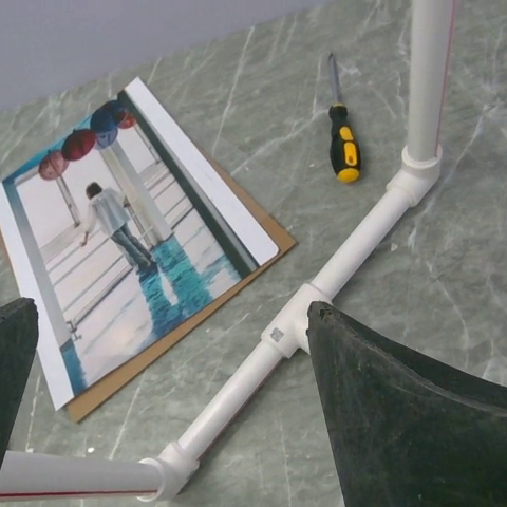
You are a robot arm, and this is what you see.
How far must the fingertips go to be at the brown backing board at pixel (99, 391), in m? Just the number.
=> 0.379
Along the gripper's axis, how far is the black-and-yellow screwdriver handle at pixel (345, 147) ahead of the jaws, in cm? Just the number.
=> 30.9
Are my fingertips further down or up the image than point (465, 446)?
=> up
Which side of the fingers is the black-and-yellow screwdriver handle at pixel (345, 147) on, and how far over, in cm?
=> 16.9 right
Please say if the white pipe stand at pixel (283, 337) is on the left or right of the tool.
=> right
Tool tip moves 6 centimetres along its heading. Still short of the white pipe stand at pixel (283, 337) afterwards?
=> yes
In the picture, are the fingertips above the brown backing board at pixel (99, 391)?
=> yes
